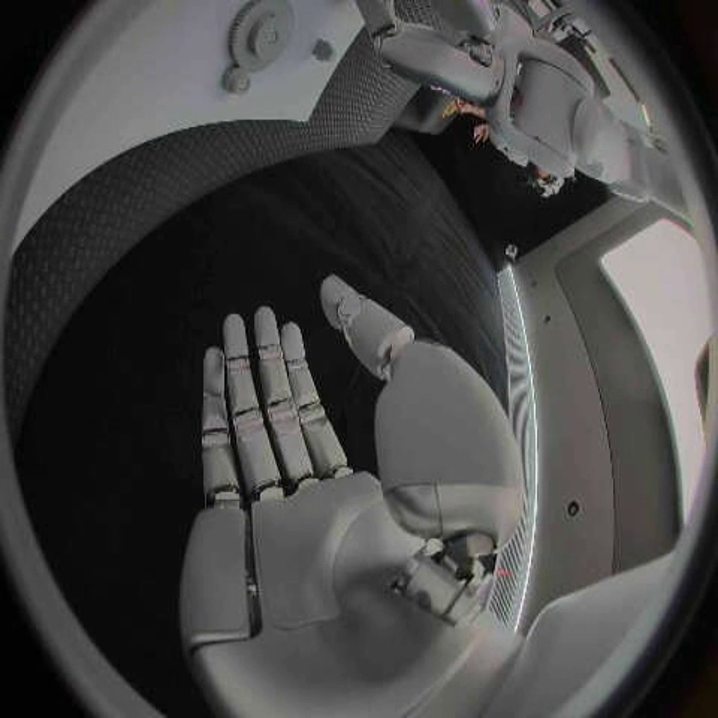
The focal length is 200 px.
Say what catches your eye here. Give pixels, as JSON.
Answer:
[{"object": "gear", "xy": [268, 29]}]

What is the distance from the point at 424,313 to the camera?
0.926 m

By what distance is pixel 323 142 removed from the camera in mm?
309

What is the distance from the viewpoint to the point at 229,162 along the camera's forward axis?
0.168m

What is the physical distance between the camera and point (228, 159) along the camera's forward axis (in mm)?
162

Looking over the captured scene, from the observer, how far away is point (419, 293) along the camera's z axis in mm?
946

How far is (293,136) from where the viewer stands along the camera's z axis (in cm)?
23.0

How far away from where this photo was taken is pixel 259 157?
0.681 ft
